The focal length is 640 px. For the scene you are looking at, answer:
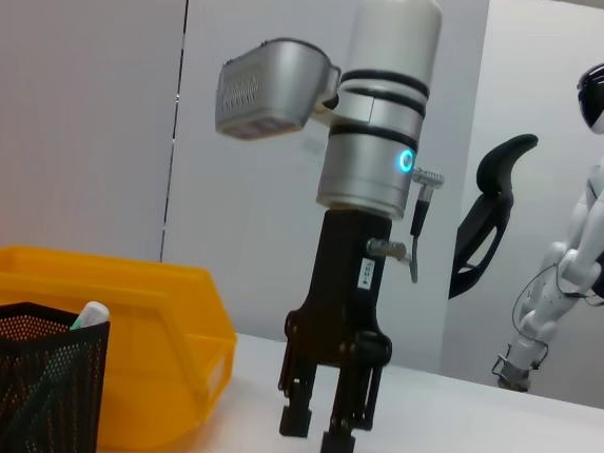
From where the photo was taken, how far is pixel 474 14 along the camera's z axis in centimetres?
85.8

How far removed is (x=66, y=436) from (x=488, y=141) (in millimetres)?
2349

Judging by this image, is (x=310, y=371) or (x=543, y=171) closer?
(x=310, y=371)

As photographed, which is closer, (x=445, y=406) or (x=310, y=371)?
(x=310, y=371)

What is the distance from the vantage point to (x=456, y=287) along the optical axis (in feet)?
7.328

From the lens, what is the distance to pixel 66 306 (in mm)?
454

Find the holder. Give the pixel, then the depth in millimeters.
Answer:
[28,393], 346 millimeters

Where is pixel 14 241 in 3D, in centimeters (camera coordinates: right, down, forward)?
(-27.3, 1.5, 60.7)

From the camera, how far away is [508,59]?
8.126 ft

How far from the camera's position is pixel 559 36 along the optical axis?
96.28 inches

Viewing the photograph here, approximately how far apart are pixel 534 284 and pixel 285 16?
1.389m

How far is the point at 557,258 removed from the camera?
208.4 centimetres

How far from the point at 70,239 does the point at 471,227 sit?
1.632 meters

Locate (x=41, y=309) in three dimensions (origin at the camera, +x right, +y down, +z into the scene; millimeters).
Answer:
(-172, 55, 422)

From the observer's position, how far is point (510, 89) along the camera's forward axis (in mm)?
2486

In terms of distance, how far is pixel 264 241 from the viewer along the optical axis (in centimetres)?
89.7

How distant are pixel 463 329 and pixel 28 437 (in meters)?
2.381

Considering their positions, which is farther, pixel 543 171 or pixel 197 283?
pixel 543 171
